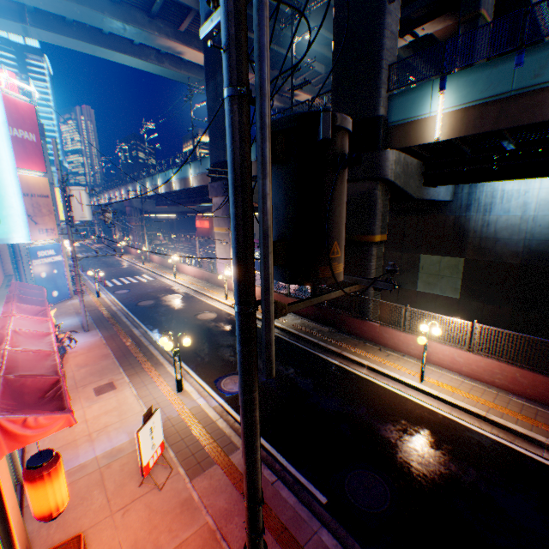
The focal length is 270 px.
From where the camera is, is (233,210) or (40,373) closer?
(233,210)

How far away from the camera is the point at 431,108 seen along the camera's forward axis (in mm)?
12148

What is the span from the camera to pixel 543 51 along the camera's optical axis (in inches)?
370

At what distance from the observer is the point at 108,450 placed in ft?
24.9

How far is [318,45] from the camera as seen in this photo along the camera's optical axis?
96.6 feet

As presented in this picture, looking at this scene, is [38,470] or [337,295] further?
[38,470]

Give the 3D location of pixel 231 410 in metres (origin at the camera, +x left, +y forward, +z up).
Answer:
(1.48, 9.36, -4.64)

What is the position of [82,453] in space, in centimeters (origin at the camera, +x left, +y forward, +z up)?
(524, 751, -489)

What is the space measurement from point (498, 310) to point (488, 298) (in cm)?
101

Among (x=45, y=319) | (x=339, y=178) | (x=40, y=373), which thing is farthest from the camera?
(x=45, y=319)

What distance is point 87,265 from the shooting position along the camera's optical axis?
37.7 meters

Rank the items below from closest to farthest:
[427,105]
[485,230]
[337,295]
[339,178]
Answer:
[339,178]
[337,295]
[427,105]
[485,230]

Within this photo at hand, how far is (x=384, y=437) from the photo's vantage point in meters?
8.12

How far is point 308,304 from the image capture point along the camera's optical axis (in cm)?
320

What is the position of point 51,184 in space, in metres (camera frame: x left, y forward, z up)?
(16.34, 20.08, 6.62)

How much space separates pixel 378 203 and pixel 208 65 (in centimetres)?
2030

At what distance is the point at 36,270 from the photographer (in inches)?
736

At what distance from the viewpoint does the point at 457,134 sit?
456 inches

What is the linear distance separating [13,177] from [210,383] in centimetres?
924

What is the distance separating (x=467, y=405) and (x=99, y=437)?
11.6m

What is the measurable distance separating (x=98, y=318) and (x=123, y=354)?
621cm

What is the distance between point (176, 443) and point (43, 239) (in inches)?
751

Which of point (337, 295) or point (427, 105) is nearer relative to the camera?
point (337, 295)
